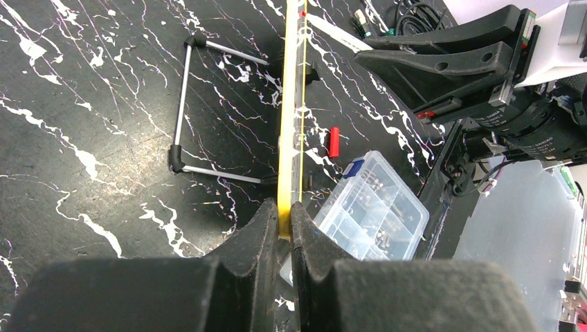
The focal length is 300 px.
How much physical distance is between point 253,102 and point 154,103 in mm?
111

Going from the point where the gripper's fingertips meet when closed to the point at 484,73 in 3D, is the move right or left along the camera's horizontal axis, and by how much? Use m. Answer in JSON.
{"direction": "right", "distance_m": 0.148}

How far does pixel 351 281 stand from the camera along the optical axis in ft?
0.106

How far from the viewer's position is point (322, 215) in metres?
0.352

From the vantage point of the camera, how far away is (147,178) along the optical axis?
28.6 centimetres

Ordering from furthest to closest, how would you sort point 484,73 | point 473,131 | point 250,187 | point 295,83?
point 473,131 > point 250,187 > point 484,73 > point 295,83

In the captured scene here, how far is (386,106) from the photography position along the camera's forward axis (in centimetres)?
48.4

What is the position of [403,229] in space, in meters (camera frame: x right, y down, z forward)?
(0.153, 0.080, 0.396)

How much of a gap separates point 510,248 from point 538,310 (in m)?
0.149

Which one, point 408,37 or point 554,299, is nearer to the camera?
point 408,37

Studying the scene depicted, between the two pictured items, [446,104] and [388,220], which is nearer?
[446,104]

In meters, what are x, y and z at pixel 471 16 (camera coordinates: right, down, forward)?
(0.401, -0.332, 0.644)

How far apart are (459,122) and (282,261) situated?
18.28 inches

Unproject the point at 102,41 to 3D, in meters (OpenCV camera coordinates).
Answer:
(-0.180, -0.124, 0.286)

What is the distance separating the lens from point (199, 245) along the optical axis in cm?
30.0

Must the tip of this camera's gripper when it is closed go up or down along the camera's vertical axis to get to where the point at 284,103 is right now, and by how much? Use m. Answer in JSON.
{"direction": "up", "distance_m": 0.049}

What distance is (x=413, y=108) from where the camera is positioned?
297 millimetres

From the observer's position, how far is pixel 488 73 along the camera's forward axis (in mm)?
216

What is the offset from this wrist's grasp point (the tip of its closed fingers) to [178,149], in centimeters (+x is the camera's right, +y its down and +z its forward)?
(-10.8, -3.8, 15.1)

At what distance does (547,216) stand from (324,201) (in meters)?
0.675

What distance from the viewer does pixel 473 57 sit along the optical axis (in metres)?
0.223

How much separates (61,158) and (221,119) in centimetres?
15.3

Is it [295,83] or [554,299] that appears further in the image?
[554,299]

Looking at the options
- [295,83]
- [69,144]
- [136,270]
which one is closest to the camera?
[136,270]

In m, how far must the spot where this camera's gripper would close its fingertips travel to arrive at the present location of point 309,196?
0.228

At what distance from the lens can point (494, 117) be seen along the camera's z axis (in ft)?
0.839

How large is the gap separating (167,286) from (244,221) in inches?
11.91
